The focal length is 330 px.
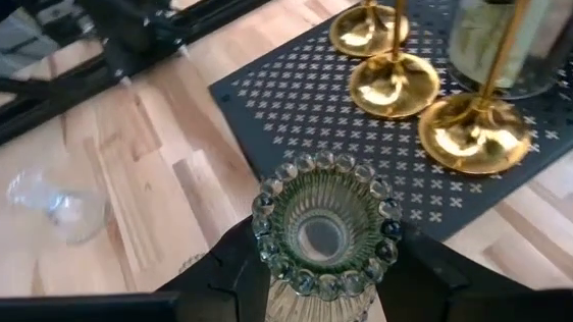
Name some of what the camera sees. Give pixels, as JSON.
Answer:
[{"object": "ribbed green-glass holder", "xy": [324, 242]}]

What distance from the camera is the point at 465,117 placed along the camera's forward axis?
0.21 meters

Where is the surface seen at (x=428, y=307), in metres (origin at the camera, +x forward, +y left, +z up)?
(0.065, -0.028, -0.029)

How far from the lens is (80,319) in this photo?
0.04m

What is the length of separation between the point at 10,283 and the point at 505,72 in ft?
1.78

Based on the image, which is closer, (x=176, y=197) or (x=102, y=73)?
(x=176, y=197)

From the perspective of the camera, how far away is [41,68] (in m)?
0.61

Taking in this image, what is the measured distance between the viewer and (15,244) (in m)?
0.42

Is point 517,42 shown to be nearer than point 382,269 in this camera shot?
No

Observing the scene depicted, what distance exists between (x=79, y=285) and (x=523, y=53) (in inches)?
18.39

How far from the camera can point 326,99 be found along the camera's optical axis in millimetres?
262

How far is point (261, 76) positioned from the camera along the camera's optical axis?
0.29m

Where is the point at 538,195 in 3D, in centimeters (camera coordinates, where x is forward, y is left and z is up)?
(31.7, -24.8, -3.4)

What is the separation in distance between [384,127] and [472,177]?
66 mm

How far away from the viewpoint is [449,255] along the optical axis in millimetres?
71

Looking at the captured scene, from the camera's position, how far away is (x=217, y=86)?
29.7 cm

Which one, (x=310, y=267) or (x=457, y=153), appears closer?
(x=310, y=267)

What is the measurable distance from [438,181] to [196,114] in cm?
36.1
